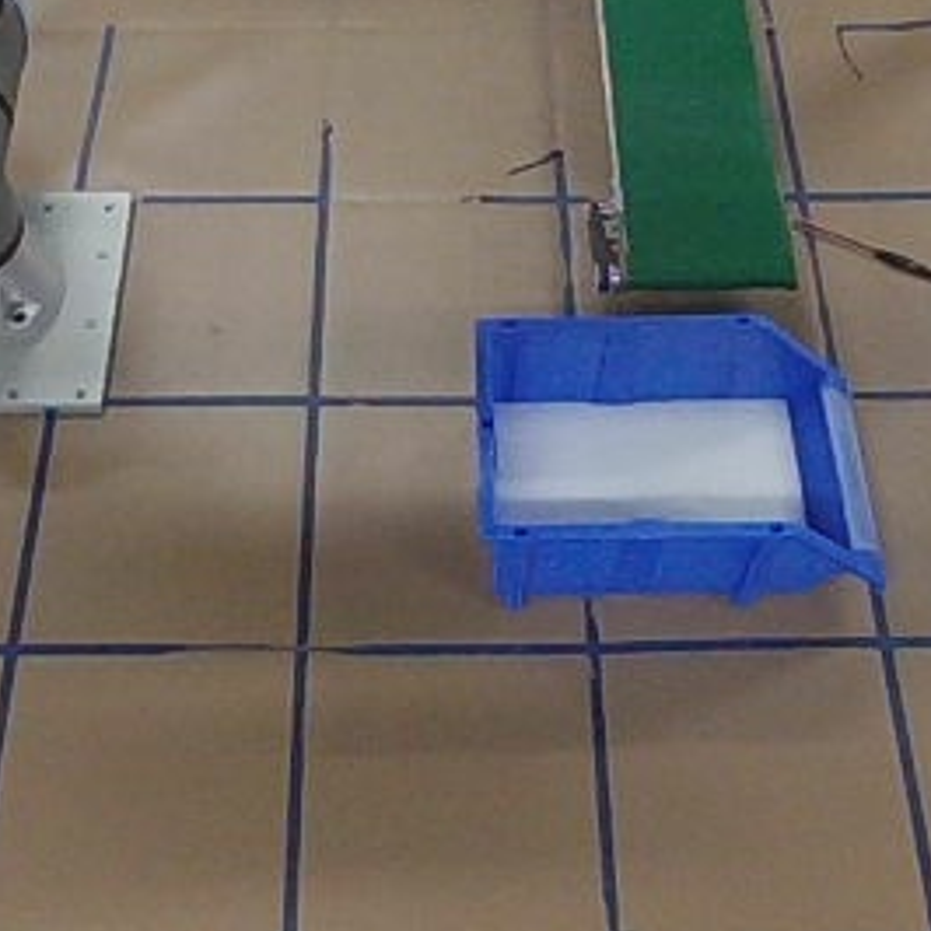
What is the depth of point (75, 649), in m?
1.066
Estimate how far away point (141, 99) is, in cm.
136.4
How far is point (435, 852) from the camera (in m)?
0.982
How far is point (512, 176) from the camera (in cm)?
130.7
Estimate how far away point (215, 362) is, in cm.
120.8
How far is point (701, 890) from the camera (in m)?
0.964
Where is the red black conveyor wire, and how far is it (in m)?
(904, 264), 1.254 m
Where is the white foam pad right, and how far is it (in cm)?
(666, 456), 111.3 cm
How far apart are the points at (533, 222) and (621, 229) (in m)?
0.127
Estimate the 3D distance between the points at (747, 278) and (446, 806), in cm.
54.2
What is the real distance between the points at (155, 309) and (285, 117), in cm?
27.0
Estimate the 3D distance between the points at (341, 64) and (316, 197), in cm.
18.8
